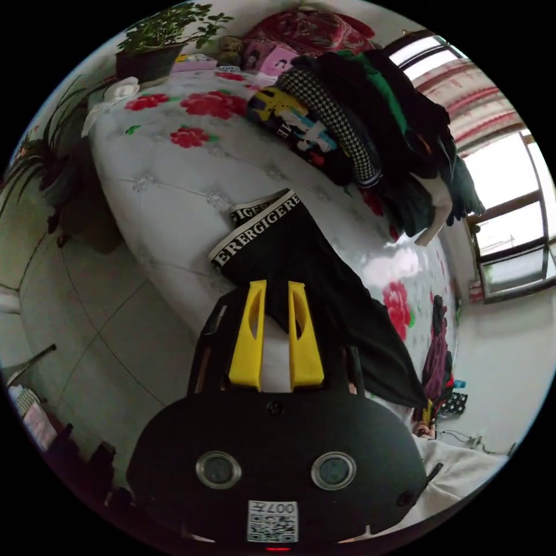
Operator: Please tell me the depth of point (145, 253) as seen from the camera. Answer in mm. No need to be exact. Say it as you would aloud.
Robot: One hundred ninety-six millimetres.
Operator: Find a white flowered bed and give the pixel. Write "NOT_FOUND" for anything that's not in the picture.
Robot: (173, 173)
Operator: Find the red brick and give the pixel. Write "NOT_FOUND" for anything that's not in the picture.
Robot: NOT_FOUND
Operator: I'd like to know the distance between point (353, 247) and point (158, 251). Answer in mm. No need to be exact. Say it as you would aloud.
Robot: Four hundred twenty-one millimetres.
